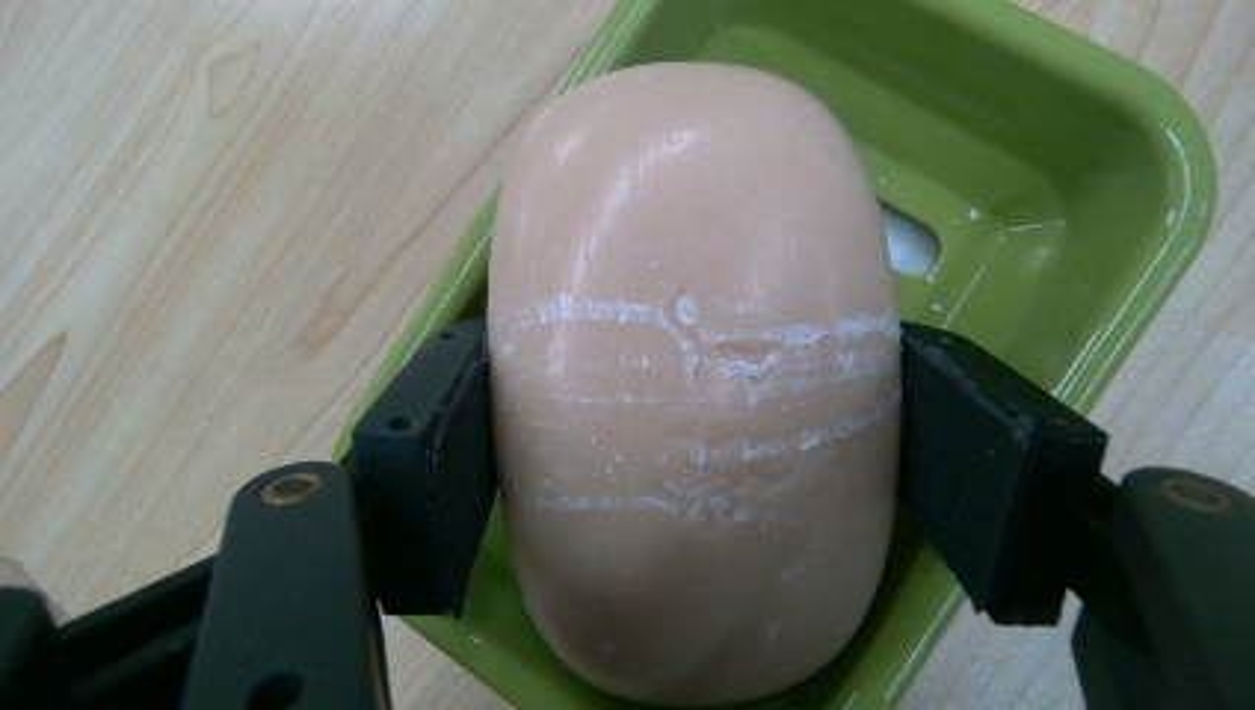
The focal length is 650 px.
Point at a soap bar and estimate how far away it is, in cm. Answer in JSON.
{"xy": [697, 371], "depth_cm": 7.0}
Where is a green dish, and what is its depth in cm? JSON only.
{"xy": [1126, 178], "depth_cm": 9.4}
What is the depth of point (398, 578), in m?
0.069
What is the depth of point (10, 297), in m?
0.162
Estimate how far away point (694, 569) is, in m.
0.073
